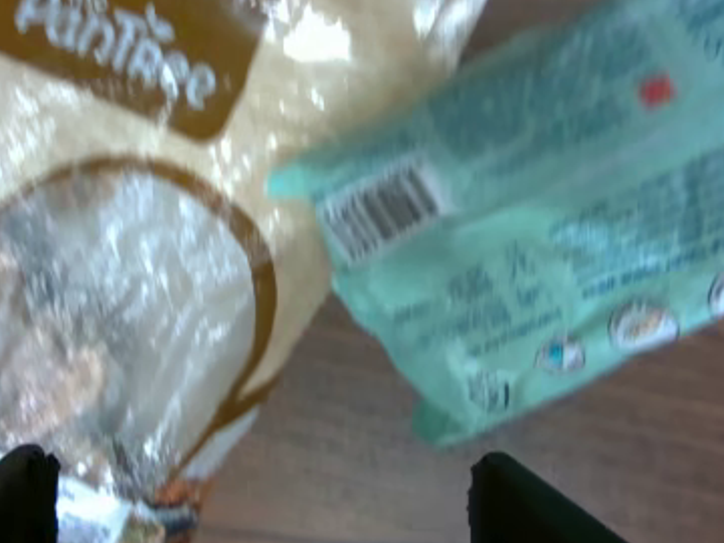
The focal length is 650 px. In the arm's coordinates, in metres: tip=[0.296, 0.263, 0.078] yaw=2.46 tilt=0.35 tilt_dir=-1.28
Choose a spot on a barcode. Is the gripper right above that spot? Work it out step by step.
Barcode: pixel (371, 216)
Spot straight below the gripper: (360, 327)
Gap right in the image ≈ 0.002 m
Gap up in the image ≈ 0.028 m
Image right, in the arm's axes = (cos(yaw), sin(yaw)) = (cos(2.46), sin(2.46)) = (-0.777, 0.630)
Image up, in the arm's axes = (-sin(yaw), cos(yaw)) = (-0.630, -0.777)
Move = gap right × image right + gap up × image up = 0.002 × (-0.777, 0.630) + 0.028 × (-0.630, -0.777) = (-0.019, -0.020) m
Goal = tip + move = (0.296, 0.263) + (-0.019, -0.020) = (0.277, 0.243) m
Distance to move = √((-0.019)² + (-0.020)²) = 0.028 m
Lined up (within 0.02 m)? 0.028 ≥ 0.02, so no
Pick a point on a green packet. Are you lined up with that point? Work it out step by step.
Green packet: pixel (656, 169)
Spot straight below the gripper: (360, 327)
Gap right in the image ≈ 0.058 m
Gap up in the image ≈ 0.042 m
Image right, in the arm's axes = (cos(yaw), sin(yaw)) = (cos(2.46), sin(2.46)) = (-0.777, 0.630)
Image up, in the arm's axes = (-sin(yaw), cos(yaw)) = (-0.630, -0.777)
Move = gap right × image right + gap up × image up = 0.058 × (-0.777, 0.630) + 0.042 × (-0.630, -0.777) = (-0.072, 0.004) m
Goal = tip + move = (0.296, 0.263) + (-0.072, 0.004) = (0.224, 0.267) m
Distance to move = √((-0.072)² + 0.004²) = 0.072 m
Lined up (within 0.02 m)? 0.072 ≥ 0.02, so no
